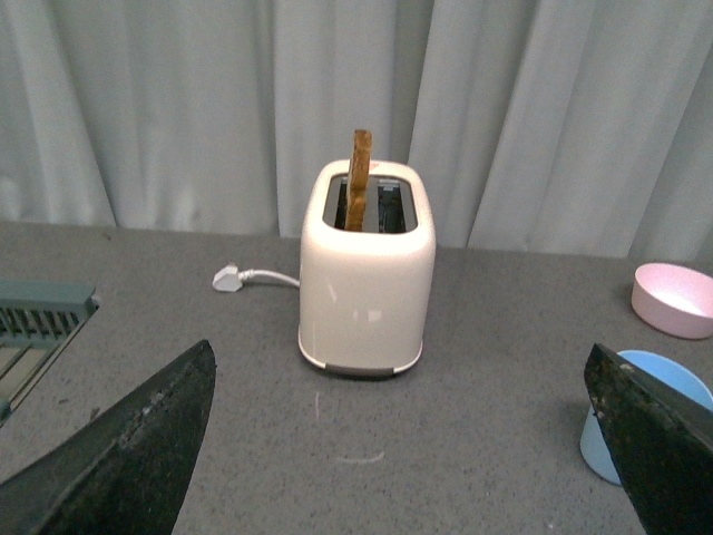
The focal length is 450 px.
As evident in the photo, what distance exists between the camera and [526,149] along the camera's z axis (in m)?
0.626

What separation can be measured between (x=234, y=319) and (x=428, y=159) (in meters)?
0.351

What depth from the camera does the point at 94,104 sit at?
63.6cm

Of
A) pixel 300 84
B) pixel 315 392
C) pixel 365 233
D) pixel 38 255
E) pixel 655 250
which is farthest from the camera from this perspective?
pixel 655 250

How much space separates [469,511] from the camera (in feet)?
1.183

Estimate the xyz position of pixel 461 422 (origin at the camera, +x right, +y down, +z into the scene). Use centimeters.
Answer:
(10.4, 14.5, 43.4)

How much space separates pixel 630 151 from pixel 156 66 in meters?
0.670

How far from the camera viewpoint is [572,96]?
0.596 meters

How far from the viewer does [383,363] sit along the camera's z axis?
1.505 ft

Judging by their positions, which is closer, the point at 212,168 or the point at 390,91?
the point at 390,91

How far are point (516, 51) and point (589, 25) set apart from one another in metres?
0.087

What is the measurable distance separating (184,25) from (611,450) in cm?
66.0

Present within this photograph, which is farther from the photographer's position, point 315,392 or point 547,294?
point 547,294

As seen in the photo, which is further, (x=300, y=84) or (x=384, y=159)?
(x=384, y=159)

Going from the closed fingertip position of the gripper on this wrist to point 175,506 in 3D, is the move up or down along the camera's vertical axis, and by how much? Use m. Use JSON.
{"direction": "down", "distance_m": 0.026}

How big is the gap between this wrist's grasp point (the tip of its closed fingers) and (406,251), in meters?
0.301

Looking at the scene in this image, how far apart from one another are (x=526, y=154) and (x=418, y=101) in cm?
17.3

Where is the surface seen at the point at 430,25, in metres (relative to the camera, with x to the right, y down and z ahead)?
(0.096, -0.319, 0.566)

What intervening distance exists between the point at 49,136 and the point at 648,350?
0.862m

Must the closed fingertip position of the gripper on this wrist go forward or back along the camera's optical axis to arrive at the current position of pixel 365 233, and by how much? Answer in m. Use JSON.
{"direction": "forward", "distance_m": 0.304}

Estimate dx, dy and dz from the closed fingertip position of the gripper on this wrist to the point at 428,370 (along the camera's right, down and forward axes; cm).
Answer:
(7.0, 8.8, 39.0)

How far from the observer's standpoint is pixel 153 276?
2.027ft

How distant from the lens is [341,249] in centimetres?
39.7

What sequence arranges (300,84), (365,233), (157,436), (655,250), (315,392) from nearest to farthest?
(157,436)
(365,233)
(315,392)
(300,84)
(655,250)

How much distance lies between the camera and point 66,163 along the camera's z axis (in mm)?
665

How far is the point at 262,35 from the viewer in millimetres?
583

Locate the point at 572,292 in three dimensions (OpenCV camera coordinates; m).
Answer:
(0.311, 0.027, 0.637)
